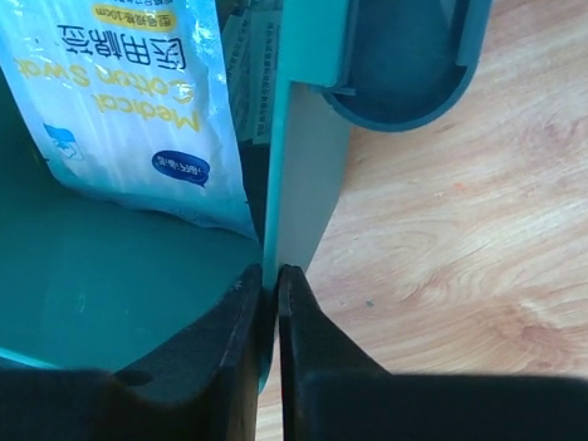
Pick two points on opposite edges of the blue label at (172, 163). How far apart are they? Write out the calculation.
Real span ≈ 2.1 cm
Endpoints: (152, 157), (208, 174)
Span in the image = sqrt((208 - 152)^2 + (174 - 157)^2) = 59 px
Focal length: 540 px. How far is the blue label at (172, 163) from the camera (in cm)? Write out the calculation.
Distance = focal length * real span / span in the image = 540 * 2.1 / 59 = 19.2 cm
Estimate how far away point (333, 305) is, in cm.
27.1
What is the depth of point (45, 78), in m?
0.183
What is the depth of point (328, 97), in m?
0.119
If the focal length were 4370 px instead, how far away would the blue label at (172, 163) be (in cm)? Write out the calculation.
Distance = focal length * real span / span in the image = 4370 * 2.1 / 59 = 155.5 cm
